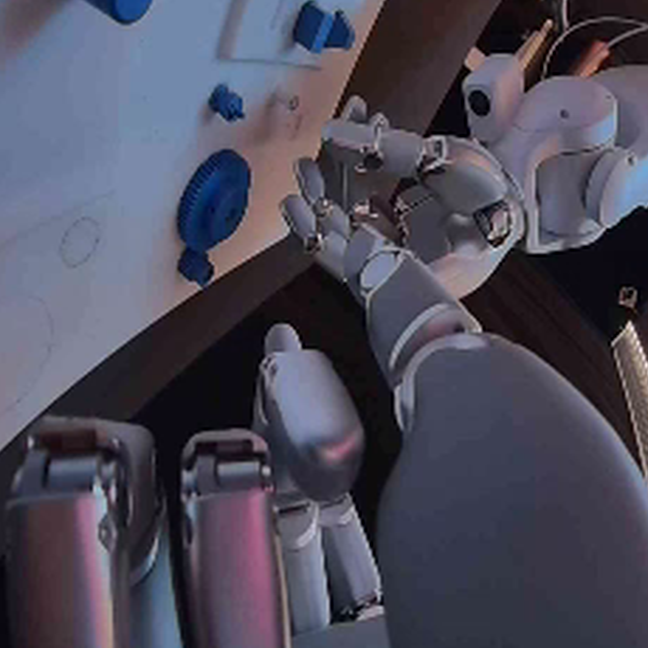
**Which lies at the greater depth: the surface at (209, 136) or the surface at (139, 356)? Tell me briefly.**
It's the surface at (139, 356).

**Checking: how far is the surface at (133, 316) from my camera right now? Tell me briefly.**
25.4cm or so.

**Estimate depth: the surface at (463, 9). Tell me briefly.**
That's 45.5cm.

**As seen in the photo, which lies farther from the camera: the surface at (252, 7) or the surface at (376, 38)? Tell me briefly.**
The surface at (376, 38) is more distant.

